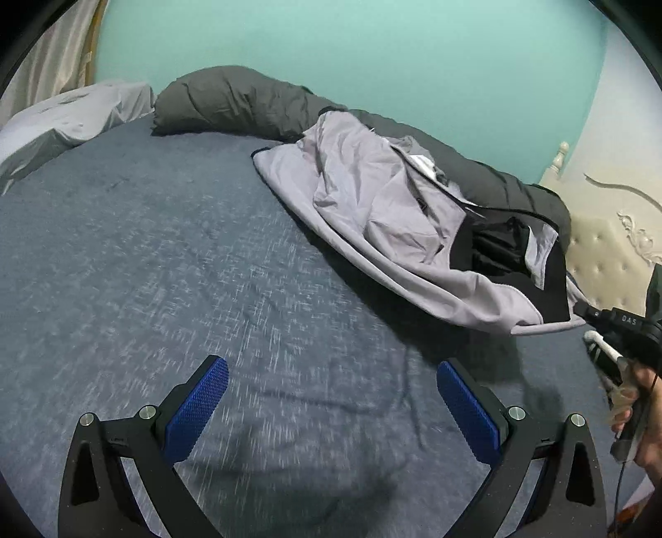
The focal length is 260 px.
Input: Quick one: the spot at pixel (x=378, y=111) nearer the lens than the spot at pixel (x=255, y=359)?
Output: nope
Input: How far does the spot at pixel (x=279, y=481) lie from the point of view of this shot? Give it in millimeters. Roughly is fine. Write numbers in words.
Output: one hundred fifty-six millimetres
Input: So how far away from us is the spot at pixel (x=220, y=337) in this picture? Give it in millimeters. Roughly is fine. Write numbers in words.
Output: two hundred twenty-eight millimetres
